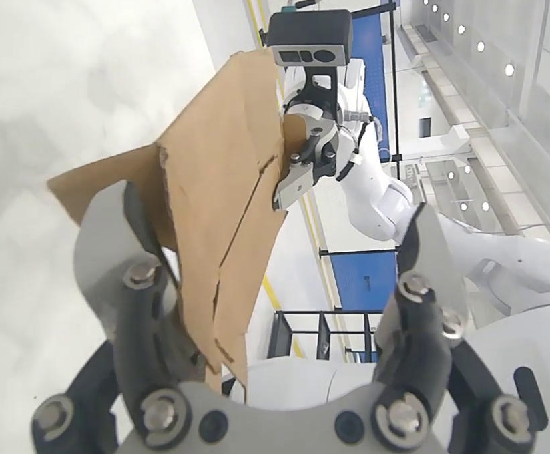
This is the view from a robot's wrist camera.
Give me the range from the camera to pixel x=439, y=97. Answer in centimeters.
Roughly 589.6cm.
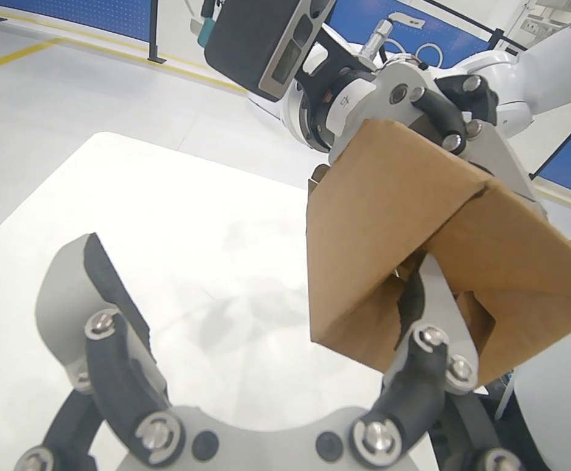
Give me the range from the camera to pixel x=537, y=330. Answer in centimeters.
Roughly 11.1cm.
